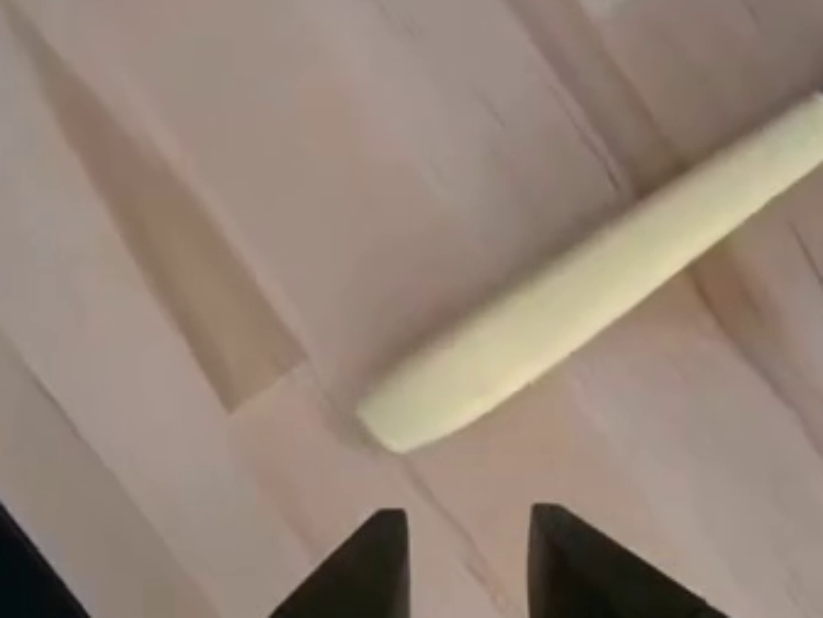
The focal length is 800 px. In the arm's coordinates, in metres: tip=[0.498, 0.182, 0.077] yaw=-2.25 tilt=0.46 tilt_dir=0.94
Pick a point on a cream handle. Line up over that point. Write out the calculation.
Cream handle: pixel (545, 318)
Going straight down, the gripper lands at: (588, 376)
Gap right in the image ≈ -0.009 m
Gap up in the image ≈ 0.013 m
Image right, in the arm's axes = (cos(yaw), sin(yaw)) = (cos(-2.25), sin(-2.25)) = (-0.628, -0.778)
Image up, in the arm's axes = (-sin(yaw), cos(yaw)) = (0.778, -0.628)
Move = gap right × image right + gap up × image up = -0.009 × (-0.628, -0.778) + 0.013 × (0.778, -0.628) = (0.016, -0.001) m
Goal = tip + move = (0.498, 0.182) + (0.016, -0.001) = (0.514, 0.181) m
Length of the move = √(0.016² + (-0.001)²) = 0.016 m
Lined up to begin with (within 0.02 m)? 0.016 < 0.02, so yes
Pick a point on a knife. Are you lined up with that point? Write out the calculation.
Knife: pixel (453, 384)
Going straight down, the gripper lands at: (588, 376)
Gap right in the image ≈ -0.030 m
Gap up in the image ≈ -0.005 m
Image right, in the arm's axes = (cos(yaw), sin(yaw)) = (cos(-2.25), sin(-2.25)) = (-0.628, -0.778)
Image up, in the arm's axes = (-sin(yaw), cos(yaw)) = (0.778, -0.628)
Move = gap right × image right + gap up × image up = -0.030 × (-0.628, -0.778) + (-0.005) × (0.778, -0.628) = (0.015, 0.026) m
Goal = tip + move = (0.498, 0.182) + (0.015, 0.026) = (0.513, 0.208) m
Length of the move = √(0.015² + 0.026²) = 0.030 m
Lined up (within 0.02 m)? 0.030 ≥ 0.02, so no
